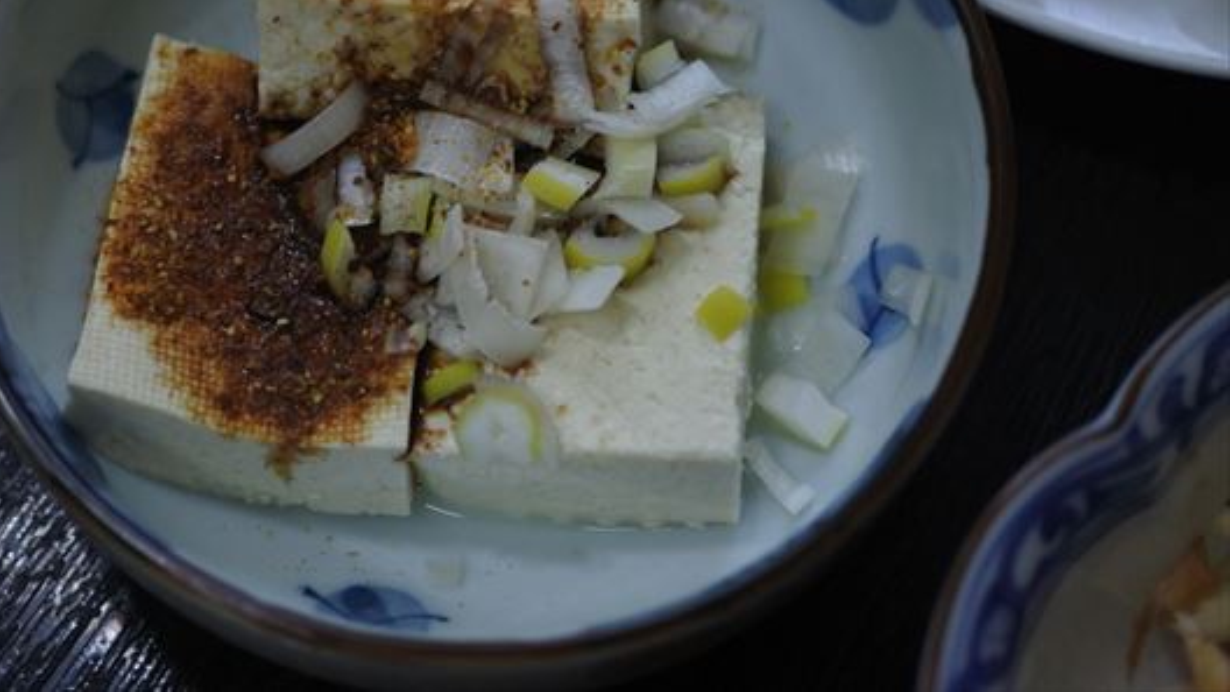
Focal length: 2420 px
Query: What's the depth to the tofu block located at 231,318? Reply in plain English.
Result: It's 29.9 centimetres away.
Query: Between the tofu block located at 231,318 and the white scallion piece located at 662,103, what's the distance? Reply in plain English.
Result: Roughly 6.1 centimetres.
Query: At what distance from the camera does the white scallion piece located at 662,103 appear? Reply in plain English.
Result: Maybe 30.9 centimetres.
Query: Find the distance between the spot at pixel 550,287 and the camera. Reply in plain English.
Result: Its depth is about 29.7 centimetres.
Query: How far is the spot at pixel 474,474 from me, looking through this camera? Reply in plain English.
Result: Looks like 29.1 centimetres.
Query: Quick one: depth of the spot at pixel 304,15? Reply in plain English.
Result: The spot at pixel 304,15 sits about 30.9 centimetres away.
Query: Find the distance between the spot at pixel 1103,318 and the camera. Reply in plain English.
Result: The camera is 31.1 centimetres from the spot at pixel 1103,318.
